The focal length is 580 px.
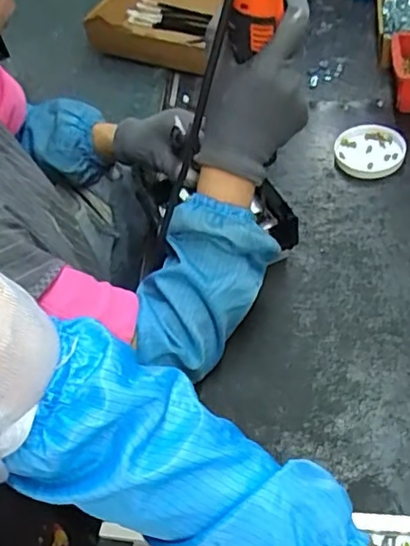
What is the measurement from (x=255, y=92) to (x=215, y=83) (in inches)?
1.84

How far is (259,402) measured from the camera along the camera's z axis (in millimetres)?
594

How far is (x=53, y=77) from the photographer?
1.146 m

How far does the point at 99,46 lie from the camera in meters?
1.109

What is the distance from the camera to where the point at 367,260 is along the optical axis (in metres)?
0.717

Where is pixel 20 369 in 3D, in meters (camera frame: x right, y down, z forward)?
(-0.086, 0.047, 0.284)

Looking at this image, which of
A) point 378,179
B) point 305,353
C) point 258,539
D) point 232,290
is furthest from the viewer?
point 378,179

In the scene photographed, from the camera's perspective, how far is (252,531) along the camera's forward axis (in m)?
0.317

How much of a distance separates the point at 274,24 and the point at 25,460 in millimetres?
394

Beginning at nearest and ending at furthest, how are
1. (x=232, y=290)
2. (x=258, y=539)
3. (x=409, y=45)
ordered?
(x=258, y=539) → (x=232, y=290) → (x=409, y=45)

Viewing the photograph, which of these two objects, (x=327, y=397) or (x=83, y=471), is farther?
(x=327, y=397)

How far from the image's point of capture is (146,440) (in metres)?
0.319

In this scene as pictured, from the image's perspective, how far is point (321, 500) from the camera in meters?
0.326

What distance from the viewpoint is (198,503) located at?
326 millimetres

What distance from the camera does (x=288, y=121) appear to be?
1.792 ft

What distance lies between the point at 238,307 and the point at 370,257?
22.7cm

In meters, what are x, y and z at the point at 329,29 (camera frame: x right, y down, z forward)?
(0.234, -0.437, 1.115)

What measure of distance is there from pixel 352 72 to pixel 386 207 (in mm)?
350

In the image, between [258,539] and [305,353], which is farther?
[305,353]

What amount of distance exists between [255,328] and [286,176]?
26.1 cm

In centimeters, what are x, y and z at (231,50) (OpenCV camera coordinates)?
(2.7, -18.7, 53.2)

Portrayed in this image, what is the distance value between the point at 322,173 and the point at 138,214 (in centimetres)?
27.7
